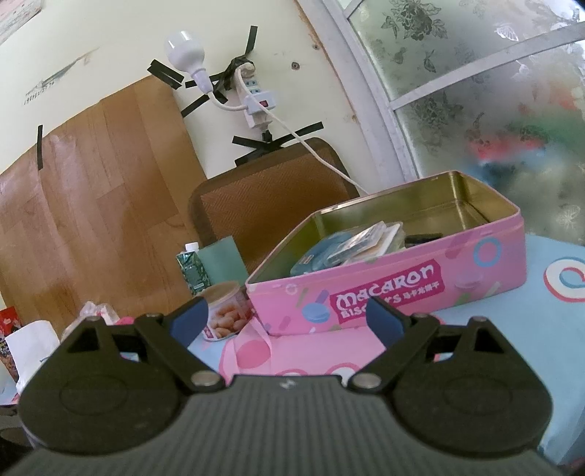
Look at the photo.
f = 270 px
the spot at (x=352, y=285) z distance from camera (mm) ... 232
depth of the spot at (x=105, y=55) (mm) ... 472
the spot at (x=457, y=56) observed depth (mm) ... 318
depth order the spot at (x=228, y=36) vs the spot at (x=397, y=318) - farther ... spot at (x=228, y=36)
